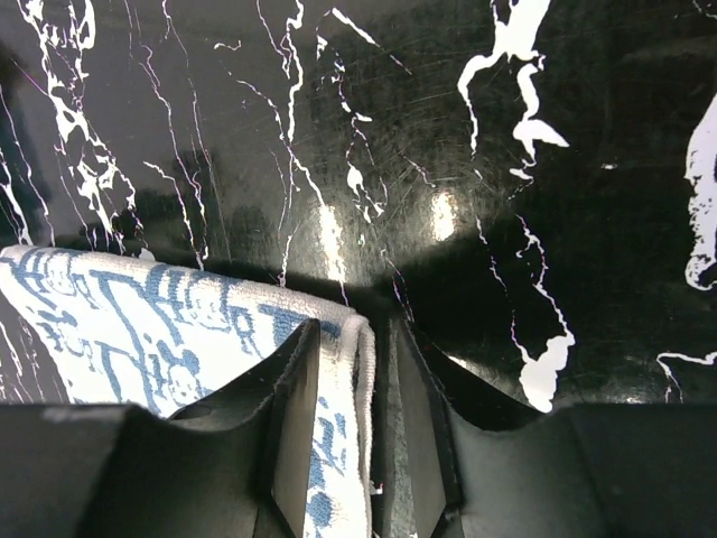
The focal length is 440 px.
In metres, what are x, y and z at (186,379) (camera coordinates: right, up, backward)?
(-0.089, -0.053, -0.221)

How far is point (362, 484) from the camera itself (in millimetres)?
167

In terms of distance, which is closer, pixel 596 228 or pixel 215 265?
pixel 596 228

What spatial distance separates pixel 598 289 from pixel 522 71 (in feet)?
0.197

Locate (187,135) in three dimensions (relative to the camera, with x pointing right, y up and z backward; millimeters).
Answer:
(-72, 57, -178)

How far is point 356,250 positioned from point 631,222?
3.23 inches

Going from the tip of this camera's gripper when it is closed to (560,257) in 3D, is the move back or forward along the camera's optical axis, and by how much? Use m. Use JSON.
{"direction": "back", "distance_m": 0.031}

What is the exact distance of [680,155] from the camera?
9.8cm

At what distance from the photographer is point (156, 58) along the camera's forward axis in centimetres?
17.4

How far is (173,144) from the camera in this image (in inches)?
7.25

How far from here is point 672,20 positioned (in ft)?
0.302

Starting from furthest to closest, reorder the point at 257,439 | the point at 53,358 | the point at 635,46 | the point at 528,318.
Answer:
the point at 53,358 > the point at 528,318 > the point at 635,46 > the point at 257,439

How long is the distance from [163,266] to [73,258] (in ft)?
0.215

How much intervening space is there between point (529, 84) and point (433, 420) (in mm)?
85

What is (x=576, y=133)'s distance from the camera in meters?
0.107

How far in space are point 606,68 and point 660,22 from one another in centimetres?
1.2

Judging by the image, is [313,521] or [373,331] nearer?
[373,331]

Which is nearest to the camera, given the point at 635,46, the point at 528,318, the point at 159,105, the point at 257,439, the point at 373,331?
the point at 257,439

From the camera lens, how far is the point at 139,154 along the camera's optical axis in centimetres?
19.8

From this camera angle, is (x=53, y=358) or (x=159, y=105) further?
(x=53, y=358)

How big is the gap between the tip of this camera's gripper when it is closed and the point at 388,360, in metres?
0.020

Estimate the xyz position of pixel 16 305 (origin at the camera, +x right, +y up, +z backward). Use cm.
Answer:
(-22.2, -2.0, -27.7)

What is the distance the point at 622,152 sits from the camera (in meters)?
0.104

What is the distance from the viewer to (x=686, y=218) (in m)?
0.101

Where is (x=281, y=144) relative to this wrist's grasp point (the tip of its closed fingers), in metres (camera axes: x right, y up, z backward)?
(-0.027, 0.065, -0.006)

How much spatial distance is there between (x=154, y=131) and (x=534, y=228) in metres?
0.161

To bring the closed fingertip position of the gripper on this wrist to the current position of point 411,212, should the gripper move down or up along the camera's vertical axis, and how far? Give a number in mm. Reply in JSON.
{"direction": "up", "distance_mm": 39}
